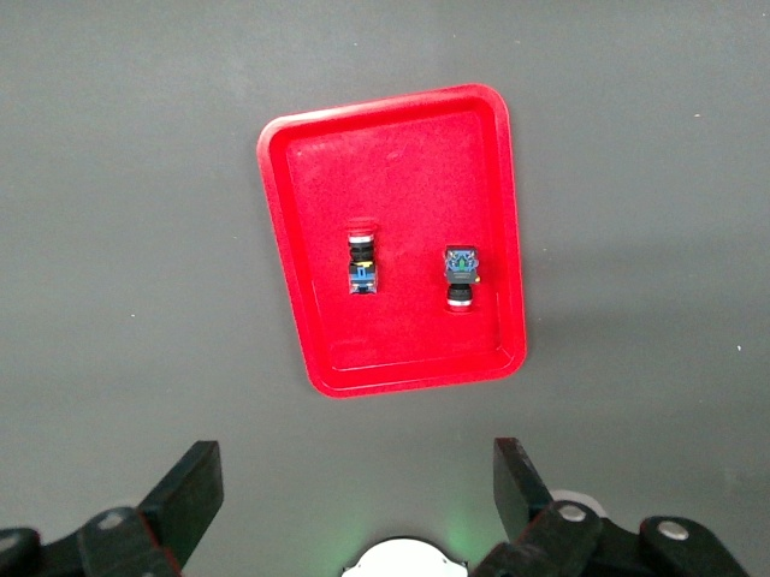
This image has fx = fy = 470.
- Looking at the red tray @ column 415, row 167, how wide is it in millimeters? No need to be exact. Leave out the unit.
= 267
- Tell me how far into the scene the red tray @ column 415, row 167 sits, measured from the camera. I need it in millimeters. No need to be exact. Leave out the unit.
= 518
